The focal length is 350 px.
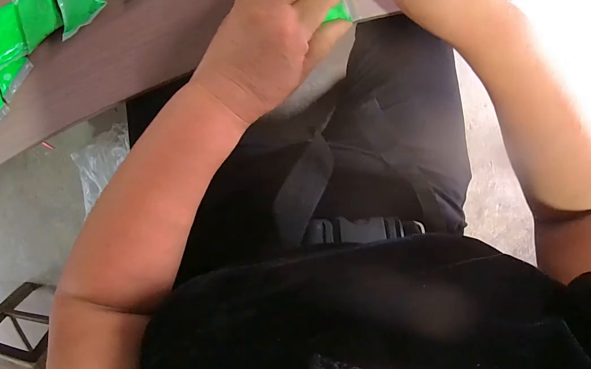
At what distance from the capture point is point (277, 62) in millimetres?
232

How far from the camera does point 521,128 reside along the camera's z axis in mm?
220

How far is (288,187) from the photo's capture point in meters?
0.279

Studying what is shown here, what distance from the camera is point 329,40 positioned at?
25.8 cm

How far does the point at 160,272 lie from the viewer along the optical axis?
0.247 m

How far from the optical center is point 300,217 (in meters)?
0.272

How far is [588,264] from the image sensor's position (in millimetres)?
180

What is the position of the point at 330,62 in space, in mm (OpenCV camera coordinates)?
(89, -326, 893)

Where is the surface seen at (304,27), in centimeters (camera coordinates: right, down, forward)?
(0.4, -11.0, 22.7)

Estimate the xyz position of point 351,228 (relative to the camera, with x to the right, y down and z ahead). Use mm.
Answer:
(45, 35, 275)

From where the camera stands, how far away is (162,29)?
268 mm

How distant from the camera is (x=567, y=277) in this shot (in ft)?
0.615
